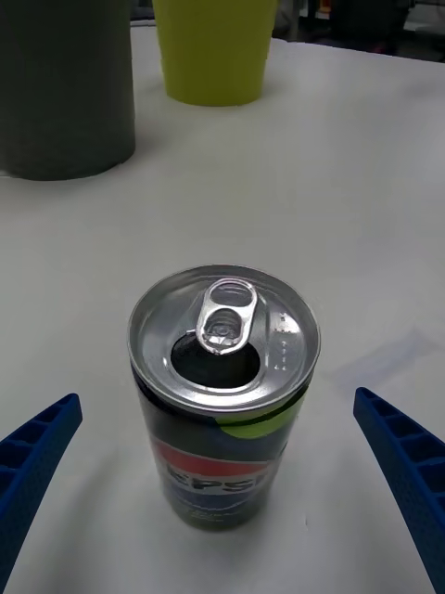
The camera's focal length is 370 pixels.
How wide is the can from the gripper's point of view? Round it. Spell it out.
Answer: Five centimetres
